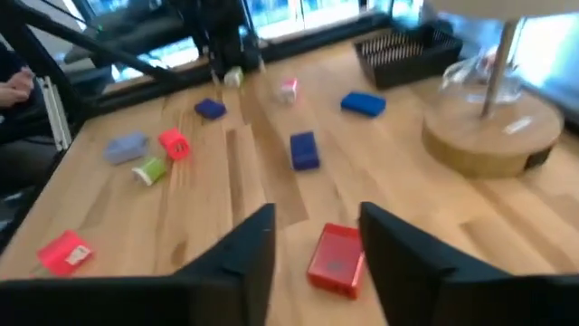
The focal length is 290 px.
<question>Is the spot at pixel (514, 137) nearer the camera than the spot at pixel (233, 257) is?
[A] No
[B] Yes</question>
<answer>A</answer>
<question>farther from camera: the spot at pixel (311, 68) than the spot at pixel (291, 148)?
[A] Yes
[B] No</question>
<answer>A</answer>
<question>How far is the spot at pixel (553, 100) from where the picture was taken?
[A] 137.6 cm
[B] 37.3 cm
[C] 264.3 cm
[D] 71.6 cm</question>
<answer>B</answer>
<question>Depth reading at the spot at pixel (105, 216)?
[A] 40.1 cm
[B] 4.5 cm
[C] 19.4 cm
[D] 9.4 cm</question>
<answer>A</answer>
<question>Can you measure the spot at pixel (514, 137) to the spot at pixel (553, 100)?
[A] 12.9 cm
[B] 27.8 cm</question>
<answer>A</answer>
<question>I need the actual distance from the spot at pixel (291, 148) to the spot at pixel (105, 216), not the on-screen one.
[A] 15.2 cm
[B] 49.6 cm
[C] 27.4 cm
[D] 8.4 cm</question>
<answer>C</answer>
